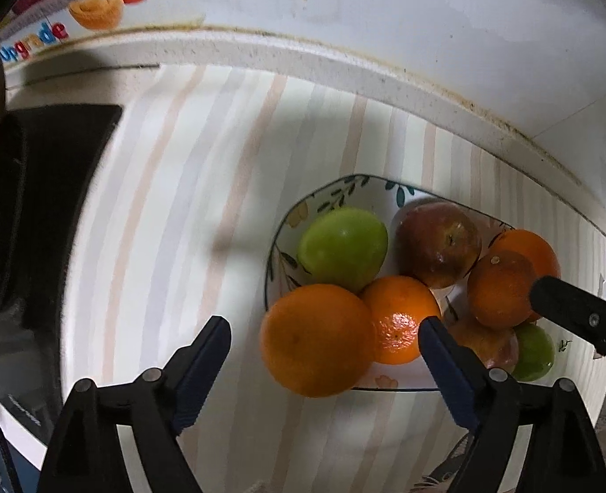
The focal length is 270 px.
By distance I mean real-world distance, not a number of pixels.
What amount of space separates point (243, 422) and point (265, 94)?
0.948ft

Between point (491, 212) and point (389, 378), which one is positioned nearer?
point (389, 378)

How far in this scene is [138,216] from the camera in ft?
0.645

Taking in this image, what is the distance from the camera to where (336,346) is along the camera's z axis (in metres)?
0.127

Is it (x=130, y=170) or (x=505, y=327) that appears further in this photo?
(x=130, y=170)

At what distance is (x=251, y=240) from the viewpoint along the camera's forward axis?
0.206 meters

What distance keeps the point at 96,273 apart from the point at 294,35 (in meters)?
0.270

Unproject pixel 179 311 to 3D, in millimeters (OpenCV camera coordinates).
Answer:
(-97, 51, 192)

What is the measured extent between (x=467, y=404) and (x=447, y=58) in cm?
24.7

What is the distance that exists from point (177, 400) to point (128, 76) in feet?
1.048

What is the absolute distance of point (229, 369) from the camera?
19.0 cm

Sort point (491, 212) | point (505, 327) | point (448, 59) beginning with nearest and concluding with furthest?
point (505, 327) → point (448, 59) → point (491, 212)

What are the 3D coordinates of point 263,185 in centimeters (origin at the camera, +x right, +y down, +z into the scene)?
(-3.3, -4.9, 21.2)

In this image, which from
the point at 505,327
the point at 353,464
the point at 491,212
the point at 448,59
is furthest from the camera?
the point at 491,212

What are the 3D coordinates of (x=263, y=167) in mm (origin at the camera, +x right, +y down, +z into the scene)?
(-33, -64, 214)

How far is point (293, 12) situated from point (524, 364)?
1.155 feet

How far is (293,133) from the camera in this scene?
0.727 ft

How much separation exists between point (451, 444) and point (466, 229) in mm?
233

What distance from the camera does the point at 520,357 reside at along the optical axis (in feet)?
0.517

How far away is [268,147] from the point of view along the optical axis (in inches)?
8.55

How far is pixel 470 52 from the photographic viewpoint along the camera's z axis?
0.487 feet

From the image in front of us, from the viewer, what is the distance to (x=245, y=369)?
19.2cm
